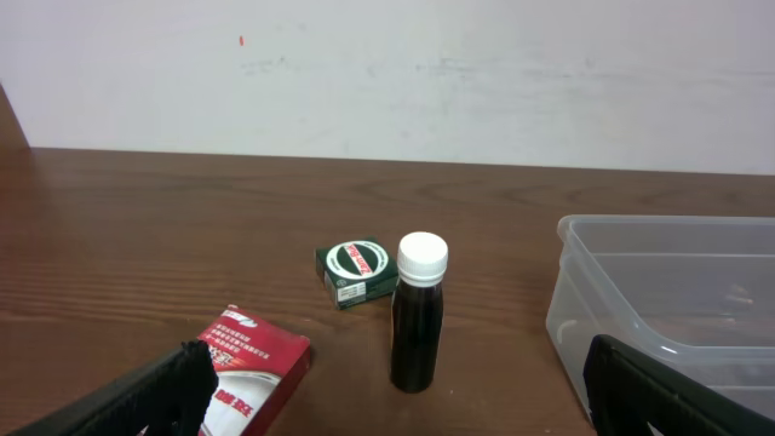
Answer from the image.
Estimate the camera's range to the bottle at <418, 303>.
23.6 centimetres
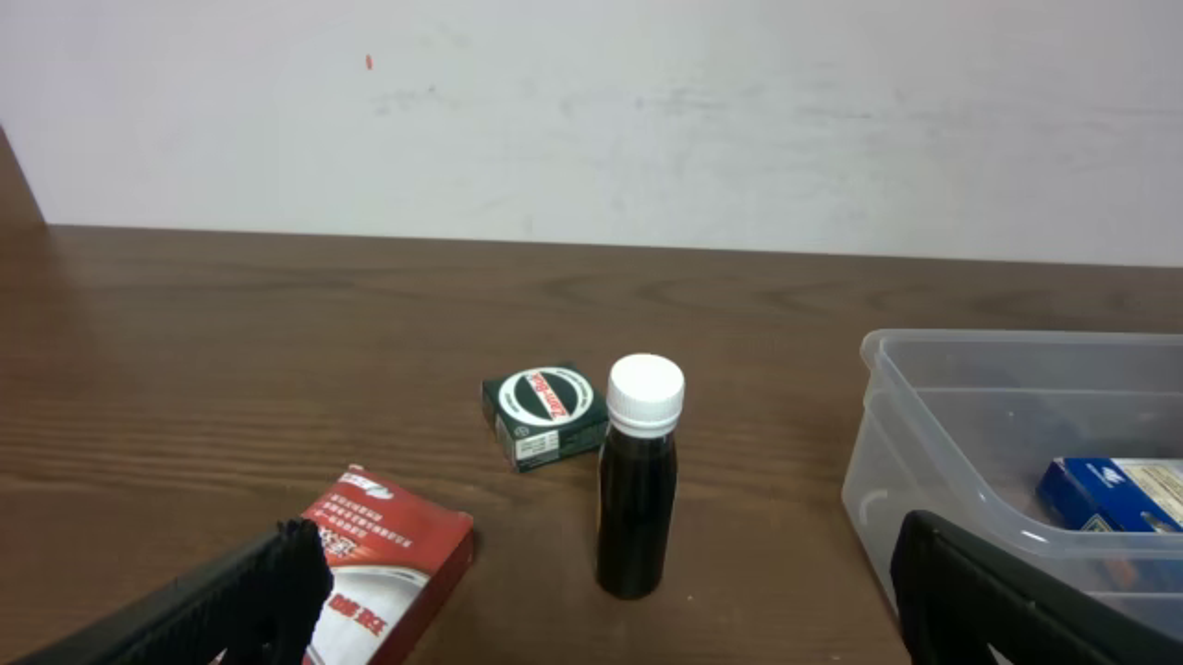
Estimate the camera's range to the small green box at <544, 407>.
34.9 centimetres
